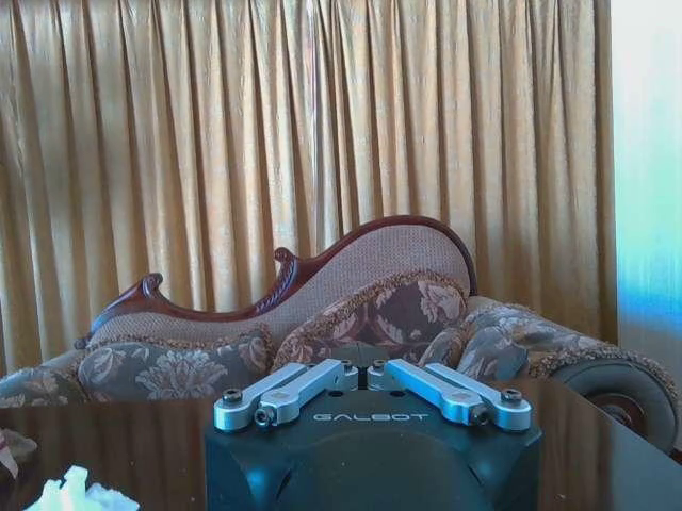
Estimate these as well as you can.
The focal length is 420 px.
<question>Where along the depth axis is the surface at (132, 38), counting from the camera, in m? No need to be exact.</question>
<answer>2.2 m</answer>
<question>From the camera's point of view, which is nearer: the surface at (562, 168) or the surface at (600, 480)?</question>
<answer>the surface at (600, 480)</answer>
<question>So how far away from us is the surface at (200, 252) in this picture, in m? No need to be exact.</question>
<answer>2.3 m</answer>
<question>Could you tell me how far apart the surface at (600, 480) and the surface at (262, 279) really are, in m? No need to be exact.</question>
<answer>2.1 m</answer>
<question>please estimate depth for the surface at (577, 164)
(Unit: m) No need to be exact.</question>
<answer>2.3 m</answer>
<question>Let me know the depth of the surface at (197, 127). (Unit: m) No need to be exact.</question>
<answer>2.3 m</answer>
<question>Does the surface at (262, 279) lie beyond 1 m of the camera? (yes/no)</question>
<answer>yes</answer>
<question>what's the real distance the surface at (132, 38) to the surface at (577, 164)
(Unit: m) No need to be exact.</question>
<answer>2.5 m</answer>
